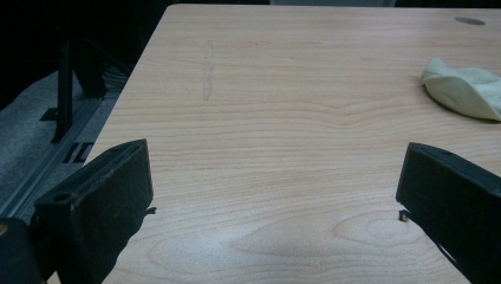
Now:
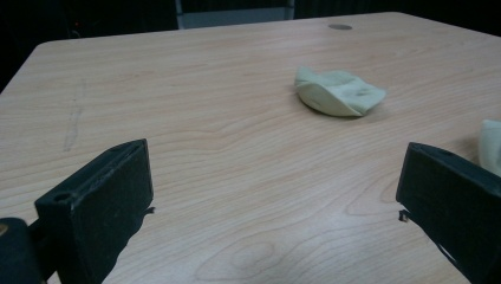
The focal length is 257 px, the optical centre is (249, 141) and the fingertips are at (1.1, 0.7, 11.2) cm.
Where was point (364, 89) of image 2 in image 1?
out of view
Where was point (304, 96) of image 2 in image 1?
[434, 89]
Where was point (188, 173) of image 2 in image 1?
[316, 141]
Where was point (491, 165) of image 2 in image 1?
out of view
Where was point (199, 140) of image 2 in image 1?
[323, 113]
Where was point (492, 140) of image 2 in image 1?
out of view
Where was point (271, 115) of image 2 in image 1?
[394, 103]
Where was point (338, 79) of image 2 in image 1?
[476, 78]
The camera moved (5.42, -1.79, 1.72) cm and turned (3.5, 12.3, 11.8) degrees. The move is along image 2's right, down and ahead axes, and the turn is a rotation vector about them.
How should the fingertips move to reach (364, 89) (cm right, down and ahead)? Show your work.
Match in image 1: out of view, so can't triangulate
Depth by eye ≈ 26.6 cm
Right of the camera ≈ 12.0 cm
Down from the camera ≈ -5.5 cm
Offset = (right, down, depth) - fingertips = (12.0, -5.5, 26.6) - (1.1, 0.7, 11.2) = (10.9, -6.2, 15.4) cm
If I closed now, would that point be between the fingertips? no
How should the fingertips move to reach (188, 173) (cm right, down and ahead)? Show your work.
Match in image 1: (316, 141)
Lens distortion: small
Without the rotation = (316, 141) rotated by (-3.5, -12.3, -11.8) degrees = (260, 149)
Parallax in x = 260 - 188 = 72 px
Pixels from centre = 260 - 249 = 11 px
Depth = (focal length * move right - pixels from centre * move ahead) / parallax = (257 * 5.42 - 11 * 1.72) / 72 = (1392.94 - 18.92) / 72 = 1374.02 / 72 = 19.1 cm
Right of the camera = (x - centre x) * depth / focal length = (188 - 249) * 19.1 / 257 = -4.5 cm
Down from the camera = (y - centre y) * depth / focal length = (173 - 141) * 19.1 / 257 = 2.4 cm
Offset = (right, down, depth) - fingertips = (-4.5, 2.4, 19.1) - (1.1, 0.7, 11.2) = (-5.6, 1.7, 7.9) cm
If I closed now, would that point be between the fingertips? no
